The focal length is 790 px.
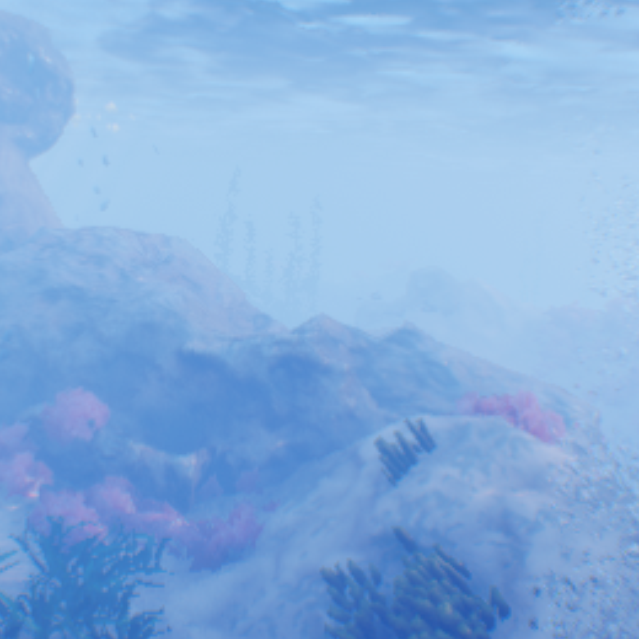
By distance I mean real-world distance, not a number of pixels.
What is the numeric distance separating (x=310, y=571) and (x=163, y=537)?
302cm

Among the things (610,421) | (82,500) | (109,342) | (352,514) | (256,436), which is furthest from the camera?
(610,421)

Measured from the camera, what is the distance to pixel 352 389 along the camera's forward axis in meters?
17.2

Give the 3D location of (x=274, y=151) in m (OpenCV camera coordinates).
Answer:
(-4.86, -16.73, 76.12)

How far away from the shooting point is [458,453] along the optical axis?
13069mm

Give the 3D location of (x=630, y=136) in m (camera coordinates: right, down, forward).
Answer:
(17.91, -11.09, 48.95)

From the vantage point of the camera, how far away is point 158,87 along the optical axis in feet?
132

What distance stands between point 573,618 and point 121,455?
31.2ft

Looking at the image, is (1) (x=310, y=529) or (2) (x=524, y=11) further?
(2) (x=524, y=11)

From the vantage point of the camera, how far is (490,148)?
60.9 metres

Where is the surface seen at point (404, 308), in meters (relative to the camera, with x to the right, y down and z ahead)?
(3.61, -0.68, 37.31)

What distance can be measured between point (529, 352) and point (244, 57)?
55.7 feet

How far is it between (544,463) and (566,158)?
56407 mm

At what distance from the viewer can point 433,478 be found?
41.8 ft

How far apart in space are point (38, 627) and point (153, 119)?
160 ft

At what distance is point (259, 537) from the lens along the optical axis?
1465 cm

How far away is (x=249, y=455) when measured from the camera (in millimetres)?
16634

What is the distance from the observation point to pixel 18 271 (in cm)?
2147

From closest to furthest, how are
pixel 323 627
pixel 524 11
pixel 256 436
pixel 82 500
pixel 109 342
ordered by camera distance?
pixel 323 627 < pixel 82 500 < pixel 256 436 < pixel 109 342 < pixel 524 11

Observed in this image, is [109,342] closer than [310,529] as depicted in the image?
No

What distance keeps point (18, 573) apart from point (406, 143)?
52561mm

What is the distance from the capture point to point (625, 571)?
989 cm

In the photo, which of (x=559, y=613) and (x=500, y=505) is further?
(x=500, y=505)
